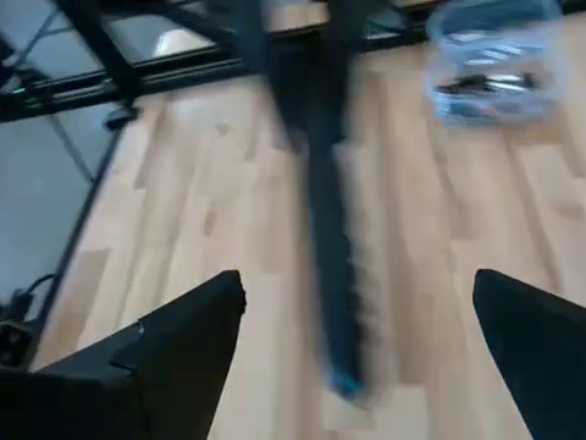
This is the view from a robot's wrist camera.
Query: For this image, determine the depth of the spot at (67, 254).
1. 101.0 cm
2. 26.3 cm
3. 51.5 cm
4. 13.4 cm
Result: 3. 51.5 cm
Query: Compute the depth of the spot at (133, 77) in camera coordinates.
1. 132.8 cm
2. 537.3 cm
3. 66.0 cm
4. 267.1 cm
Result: 3. 66.0 cm
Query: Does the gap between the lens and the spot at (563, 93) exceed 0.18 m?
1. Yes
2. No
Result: 1. Yes
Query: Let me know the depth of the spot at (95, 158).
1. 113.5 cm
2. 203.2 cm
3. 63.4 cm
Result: 3. 63.4 cm
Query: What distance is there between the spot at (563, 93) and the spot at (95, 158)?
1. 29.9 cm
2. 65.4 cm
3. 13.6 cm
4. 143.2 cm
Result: 2. 65.4 cm
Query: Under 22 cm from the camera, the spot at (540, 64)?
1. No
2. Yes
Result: 1. No
